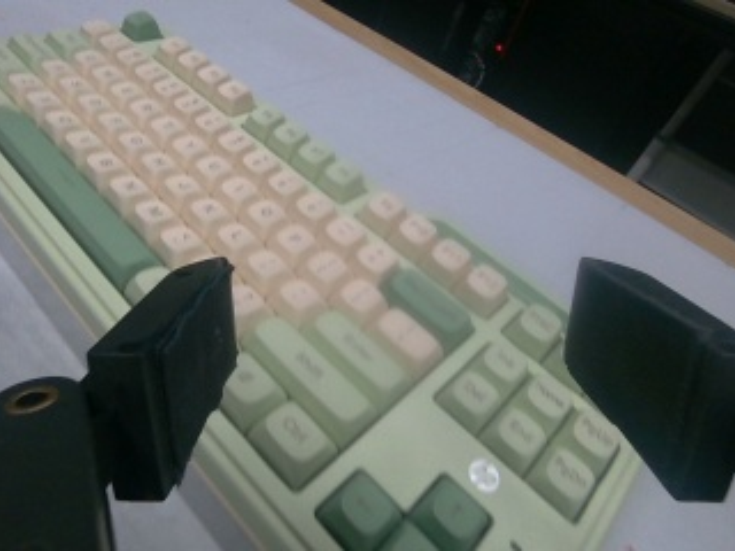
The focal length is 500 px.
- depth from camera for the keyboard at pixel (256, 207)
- Maybe 21.4 centimeters.
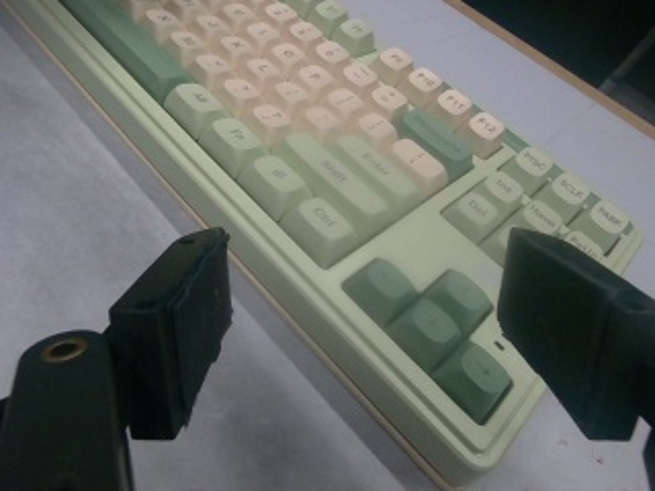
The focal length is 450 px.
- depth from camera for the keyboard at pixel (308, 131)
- Maybe 18.0 centimeters.
